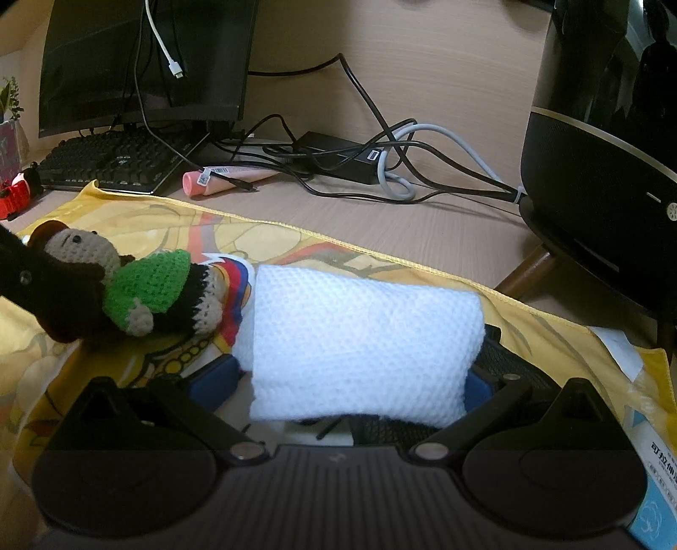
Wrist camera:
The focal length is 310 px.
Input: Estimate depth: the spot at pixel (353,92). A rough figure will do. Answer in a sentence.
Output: Seen from the camera, the spot at pixel (353,92) lies at a depth of 367 millimetres.
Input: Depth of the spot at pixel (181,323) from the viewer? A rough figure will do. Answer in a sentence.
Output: Relative to the camera, the spot at pixel (181,323) sits at a depth of 145 millimetres.
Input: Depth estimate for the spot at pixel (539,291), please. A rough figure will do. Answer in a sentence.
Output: The picture puts the spot at pixel (539,291) at a depth of 231 millimetres.
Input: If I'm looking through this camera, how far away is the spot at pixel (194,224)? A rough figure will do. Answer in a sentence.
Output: From the viewpoint of this photo, the spot at pixel (194,224) is 267 millimetres away.
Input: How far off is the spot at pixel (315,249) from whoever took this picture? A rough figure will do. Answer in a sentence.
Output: In this image, the depth of the spot at pixel (315,249) is roughly 247 millimetres.
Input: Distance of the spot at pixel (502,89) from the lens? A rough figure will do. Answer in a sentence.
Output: Seen from the camera, the spot at pixel (502,89) lies at a depth of 292 millimetres.
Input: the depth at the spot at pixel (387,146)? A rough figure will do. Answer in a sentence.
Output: Looking through the camera, the spot at pixel (387,146) is about 296 millimetres away.
